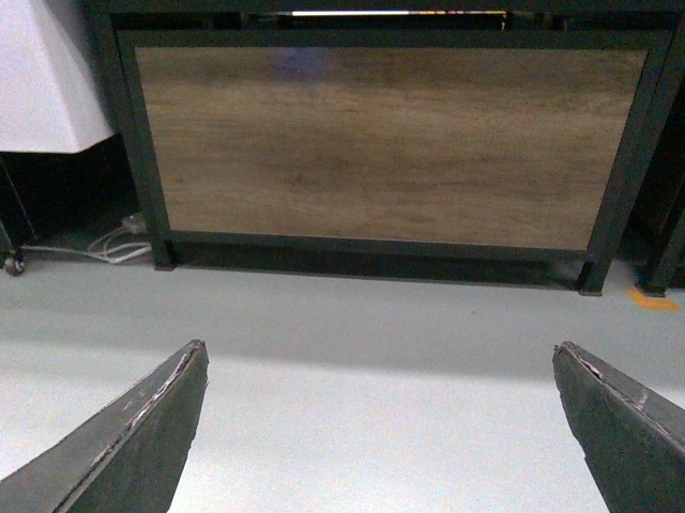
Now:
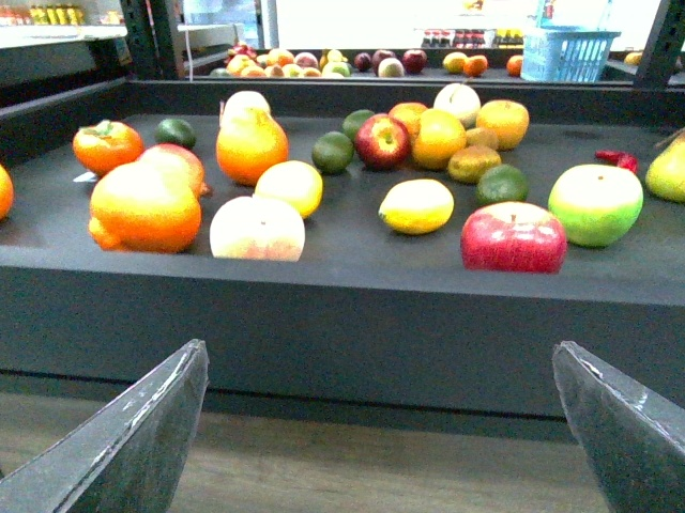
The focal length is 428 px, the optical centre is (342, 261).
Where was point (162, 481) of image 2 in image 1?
on the gripper
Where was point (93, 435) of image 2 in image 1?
on the gripper
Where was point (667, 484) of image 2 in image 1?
on the gripper
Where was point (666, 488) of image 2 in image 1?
on the gripper
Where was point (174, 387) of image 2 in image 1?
on the gripper
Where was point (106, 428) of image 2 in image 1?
on the gripper
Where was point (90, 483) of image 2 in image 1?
on the gripper
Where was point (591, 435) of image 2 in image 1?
on the gripper
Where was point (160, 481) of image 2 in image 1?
on the gripper
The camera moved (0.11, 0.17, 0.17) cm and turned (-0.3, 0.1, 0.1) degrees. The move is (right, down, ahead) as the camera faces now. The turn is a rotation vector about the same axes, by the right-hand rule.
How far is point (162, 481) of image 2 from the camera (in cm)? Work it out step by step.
In image 1: it moves with the camera, so can't triangulate
Depth by eye ≈ 8.1 cm
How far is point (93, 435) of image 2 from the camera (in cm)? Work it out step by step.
In image 1: it moves with the camera, so can't triangulate
Depth by eye ≈ 6.8 cm
